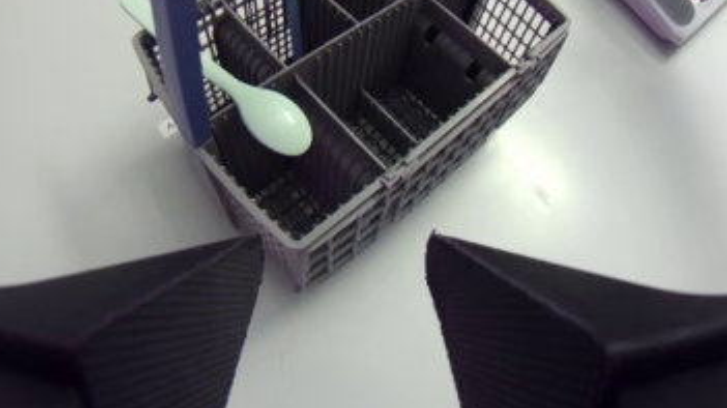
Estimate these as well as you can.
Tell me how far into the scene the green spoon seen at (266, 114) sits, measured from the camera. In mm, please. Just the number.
205
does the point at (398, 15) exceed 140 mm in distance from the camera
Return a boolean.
True
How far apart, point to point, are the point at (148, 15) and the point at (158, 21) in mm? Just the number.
98
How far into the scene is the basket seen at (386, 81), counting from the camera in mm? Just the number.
311
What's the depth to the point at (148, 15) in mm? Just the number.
218
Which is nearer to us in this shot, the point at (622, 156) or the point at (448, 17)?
point at (448, 17)
